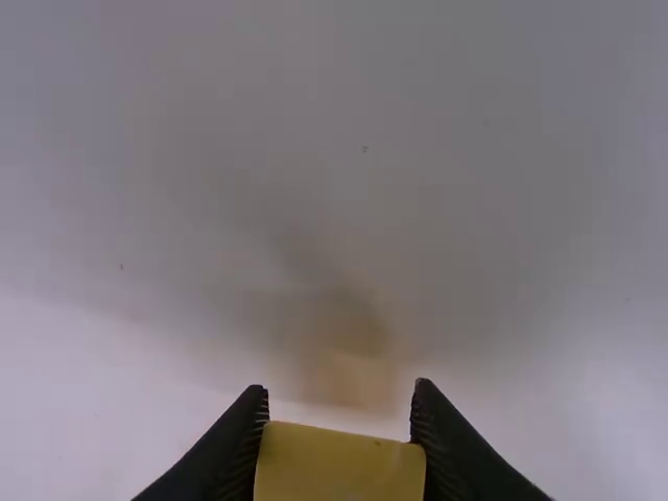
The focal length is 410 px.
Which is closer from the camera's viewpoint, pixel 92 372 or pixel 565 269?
pixel 565 269

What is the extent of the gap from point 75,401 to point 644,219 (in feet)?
0.57

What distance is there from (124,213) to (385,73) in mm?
58

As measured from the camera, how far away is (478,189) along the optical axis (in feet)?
0.23

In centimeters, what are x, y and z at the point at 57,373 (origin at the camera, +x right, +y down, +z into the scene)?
(-9.1, 3.9, 13.3)

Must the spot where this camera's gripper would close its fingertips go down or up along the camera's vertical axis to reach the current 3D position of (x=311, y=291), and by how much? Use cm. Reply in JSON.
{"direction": "up", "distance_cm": 2.7}

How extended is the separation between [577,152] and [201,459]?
0.07 metres

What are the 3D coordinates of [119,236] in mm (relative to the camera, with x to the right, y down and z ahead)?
(-46, -4, 86)

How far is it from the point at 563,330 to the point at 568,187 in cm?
3.9

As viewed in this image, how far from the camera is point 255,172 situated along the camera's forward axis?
72mm

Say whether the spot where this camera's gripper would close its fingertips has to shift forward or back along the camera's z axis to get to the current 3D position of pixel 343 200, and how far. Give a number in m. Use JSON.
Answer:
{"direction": "back", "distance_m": 0.021}

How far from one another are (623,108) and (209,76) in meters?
0.06

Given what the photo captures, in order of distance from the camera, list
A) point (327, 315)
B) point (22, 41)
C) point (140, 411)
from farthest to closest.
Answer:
point (140, 411) > point (327, 315) > point (22, 41)

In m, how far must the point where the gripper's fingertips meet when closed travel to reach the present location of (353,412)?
0.04

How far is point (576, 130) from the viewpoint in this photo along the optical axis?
6.0 cm

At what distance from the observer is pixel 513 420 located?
11.9 centimetres

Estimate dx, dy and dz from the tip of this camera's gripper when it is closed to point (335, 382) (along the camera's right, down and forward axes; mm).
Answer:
(-1, 1, 21)

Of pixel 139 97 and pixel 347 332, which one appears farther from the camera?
pixel 347 332

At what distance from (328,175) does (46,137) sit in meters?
0.05

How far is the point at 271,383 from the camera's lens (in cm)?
12.1

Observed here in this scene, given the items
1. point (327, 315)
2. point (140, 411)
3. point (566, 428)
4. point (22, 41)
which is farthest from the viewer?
point (140, 411)

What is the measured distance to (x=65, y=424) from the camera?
0.533 feet

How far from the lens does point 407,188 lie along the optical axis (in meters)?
0.07

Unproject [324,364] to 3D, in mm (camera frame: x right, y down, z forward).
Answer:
(-3, 30, 111)

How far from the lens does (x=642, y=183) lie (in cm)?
6.5

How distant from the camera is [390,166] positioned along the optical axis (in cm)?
6.8

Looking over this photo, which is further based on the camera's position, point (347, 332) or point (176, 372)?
point (176, 372)
